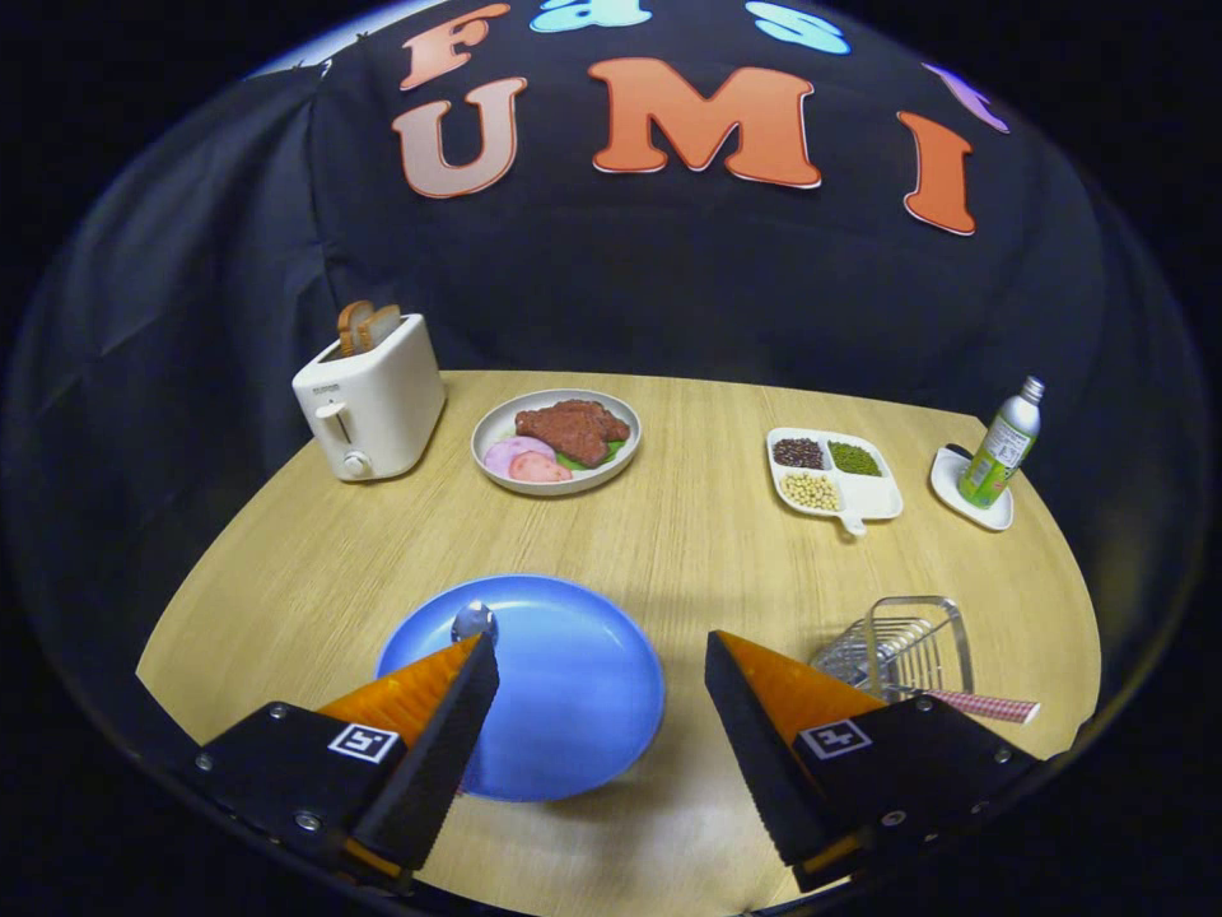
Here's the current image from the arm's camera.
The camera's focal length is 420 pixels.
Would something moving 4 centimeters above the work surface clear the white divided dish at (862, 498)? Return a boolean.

true

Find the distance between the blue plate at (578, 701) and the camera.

~24.9 centimeters

